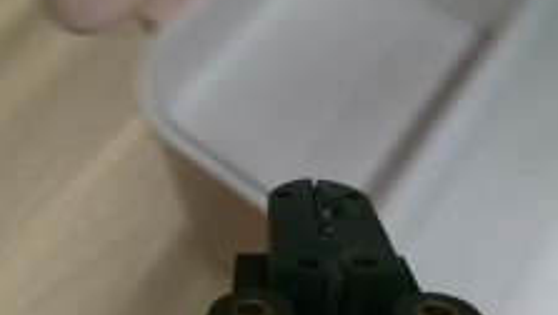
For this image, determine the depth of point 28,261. 25.5 centimeters
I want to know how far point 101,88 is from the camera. 29.9 centimeters
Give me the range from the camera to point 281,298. 7.5 centimeters
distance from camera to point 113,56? 30.9 centimeters
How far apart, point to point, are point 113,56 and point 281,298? 26.3 centimeters
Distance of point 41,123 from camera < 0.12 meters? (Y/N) N
